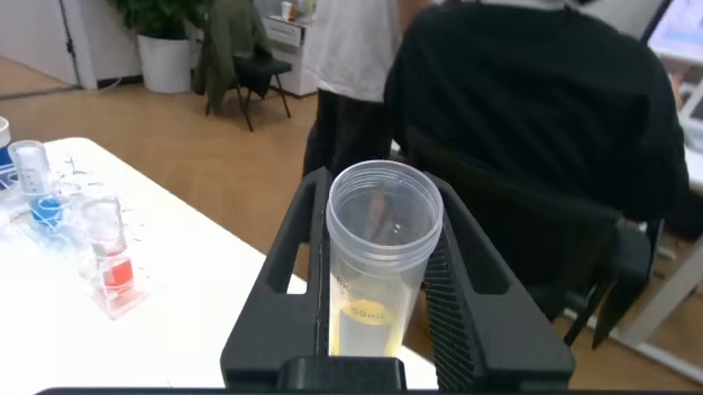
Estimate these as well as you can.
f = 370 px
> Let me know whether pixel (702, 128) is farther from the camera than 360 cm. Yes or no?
no
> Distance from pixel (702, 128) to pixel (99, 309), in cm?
220.5 cm
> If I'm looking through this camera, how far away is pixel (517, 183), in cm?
65.0 cm
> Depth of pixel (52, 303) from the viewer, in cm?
36.5 cm
